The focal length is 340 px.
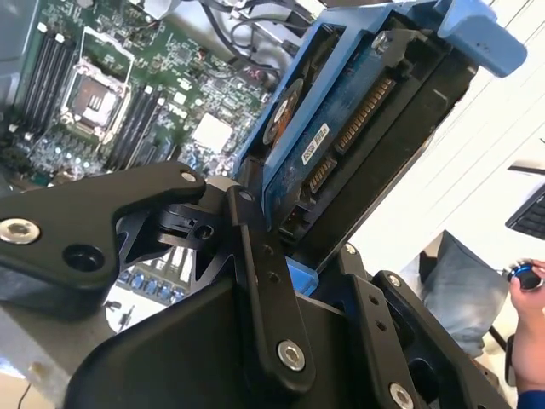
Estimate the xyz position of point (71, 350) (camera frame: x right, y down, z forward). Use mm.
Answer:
(-34, 24, 56)

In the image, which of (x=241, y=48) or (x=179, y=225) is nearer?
(x=179, y=225)

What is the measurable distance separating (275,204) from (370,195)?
3.3cm

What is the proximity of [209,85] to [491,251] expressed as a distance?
29.09 inches

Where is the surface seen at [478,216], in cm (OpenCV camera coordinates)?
(45.0, 1.9, 73.1)

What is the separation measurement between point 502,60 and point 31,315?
0.368ft

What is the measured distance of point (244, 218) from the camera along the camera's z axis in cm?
9.7

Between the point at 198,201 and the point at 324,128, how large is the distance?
0.047 metres

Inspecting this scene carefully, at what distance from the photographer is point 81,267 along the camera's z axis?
63 mm

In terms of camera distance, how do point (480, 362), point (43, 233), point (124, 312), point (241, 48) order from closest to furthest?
point (43, 233) → point (241, 48) → point (124, 312) → point (480, 362)

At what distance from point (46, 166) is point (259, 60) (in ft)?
1.161

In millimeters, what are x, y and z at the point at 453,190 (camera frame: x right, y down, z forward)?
(313, -29, 580)

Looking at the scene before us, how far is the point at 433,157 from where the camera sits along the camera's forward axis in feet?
1.789

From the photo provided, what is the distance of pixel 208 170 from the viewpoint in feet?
1.694

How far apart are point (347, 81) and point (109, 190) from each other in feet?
0.258

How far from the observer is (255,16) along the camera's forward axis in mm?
354

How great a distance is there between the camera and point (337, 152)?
101 millimetres

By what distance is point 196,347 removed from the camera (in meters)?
0.063

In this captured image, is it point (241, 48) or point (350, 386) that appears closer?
point (350, 386)

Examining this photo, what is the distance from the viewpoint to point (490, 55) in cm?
7.9

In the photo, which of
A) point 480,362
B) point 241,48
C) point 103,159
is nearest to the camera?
point 241,48

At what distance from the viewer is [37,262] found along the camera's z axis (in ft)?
0.187

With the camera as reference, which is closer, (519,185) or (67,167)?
(67,167)
